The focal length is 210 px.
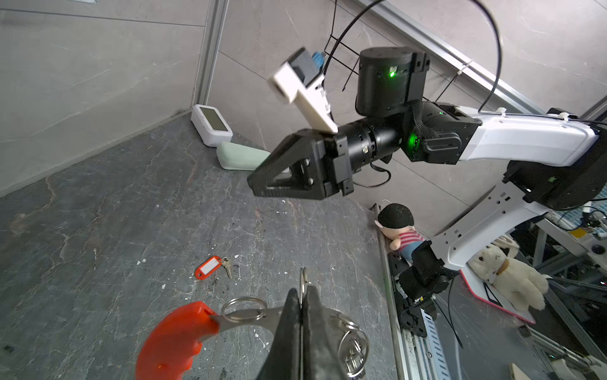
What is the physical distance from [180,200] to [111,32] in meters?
0.300

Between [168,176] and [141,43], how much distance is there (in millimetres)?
257

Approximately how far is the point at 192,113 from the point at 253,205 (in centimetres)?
33.5

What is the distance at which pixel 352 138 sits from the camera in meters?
0.252

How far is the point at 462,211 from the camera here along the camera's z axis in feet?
2.549

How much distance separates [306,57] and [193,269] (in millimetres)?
351

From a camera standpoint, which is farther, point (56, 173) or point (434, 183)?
point (434, 183)

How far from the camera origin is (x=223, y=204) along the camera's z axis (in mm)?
485

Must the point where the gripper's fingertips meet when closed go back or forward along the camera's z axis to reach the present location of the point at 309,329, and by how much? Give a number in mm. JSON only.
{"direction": "back", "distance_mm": 25}

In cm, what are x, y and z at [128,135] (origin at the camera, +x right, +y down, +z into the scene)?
(-41.6, -9.8, 50.4)

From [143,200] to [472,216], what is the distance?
646 mm

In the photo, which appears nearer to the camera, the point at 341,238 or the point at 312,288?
the point at 312,288

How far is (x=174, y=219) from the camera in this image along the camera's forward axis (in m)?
0.406

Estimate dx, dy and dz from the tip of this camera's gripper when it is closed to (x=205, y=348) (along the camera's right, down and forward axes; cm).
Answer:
(-13.6, 17.0, 20.3)

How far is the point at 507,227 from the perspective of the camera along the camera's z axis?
0.388 meters

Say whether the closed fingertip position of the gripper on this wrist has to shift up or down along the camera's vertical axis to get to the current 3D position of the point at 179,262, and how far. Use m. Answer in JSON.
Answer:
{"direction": "down", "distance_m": 0.079}

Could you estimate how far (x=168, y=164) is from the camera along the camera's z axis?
1.611 feet

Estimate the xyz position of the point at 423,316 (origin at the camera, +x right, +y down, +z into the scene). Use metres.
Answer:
(0.301, 0.317, 0.529)

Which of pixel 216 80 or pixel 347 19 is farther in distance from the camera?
pixel 216 80

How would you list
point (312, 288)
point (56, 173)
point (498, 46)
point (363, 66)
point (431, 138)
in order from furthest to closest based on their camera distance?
point (498, 46) → point (56, 173) → point (431, 138) → point (363, 66) → point (312, 288)

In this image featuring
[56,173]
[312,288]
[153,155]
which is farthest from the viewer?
[153,155]

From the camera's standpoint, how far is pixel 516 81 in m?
0.562

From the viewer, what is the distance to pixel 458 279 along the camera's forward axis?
714 millimetres

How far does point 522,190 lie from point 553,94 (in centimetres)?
41.4

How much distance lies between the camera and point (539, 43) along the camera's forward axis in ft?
1.701

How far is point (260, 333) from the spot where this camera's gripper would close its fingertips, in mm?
313

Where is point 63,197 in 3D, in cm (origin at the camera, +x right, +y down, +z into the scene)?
(-38.9, 2.6, 34.4)
